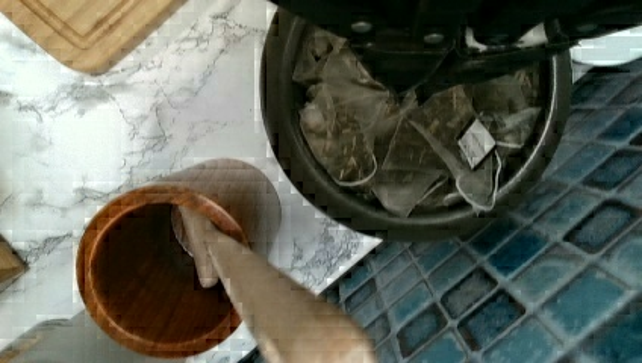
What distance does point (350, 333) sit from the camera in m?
0.081

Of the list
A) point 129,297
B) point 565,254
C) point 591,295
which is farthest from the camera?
point 129,297

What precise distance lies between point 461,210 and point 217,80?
0.727 feet

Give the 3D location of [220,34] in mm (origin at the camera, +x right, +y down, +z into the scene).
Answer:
(-83, -110, 361)

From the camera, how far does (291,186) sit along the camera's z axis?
37.9 centimetres

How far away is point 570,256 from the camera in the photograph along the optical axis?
0.220 m

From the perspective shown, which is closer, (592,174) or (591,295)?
(591,295)

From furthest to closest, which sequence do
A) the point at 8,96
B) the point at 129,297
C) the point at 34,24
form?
the point at 8,96, the point at 34,24, the point at 129,297

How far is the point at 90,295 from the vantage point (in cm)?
23.7

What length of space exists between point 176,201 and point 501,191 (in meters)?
0.161

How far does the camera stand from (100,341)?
0.820 ft

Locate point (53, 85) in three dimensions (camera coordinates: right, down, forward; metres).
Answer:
(-0.214, -0.071, 0.366)

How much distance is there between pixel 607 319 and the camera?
0.175m

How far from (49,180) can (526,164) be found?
35.3cm

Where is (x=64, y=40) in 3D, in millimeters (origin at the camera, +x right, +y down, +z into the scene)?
(-194, -100, 344)

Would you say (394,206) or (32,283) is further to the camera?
(32,283)

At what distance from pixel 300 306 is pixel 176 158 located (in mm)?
306

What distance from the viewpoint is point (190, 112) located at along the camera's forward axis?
0.369 meters

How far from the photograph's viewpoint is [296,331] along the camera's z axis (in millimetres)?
84

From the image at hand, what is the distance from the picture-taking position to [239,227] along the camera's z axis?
0.769 feet

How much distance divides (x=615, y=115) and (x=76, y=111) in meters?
0.389

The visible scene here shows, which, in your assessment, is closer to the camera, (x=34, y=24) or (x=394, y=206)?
(x=394, y=206)

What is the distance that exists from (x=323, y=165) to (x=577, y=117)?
21.5 cm
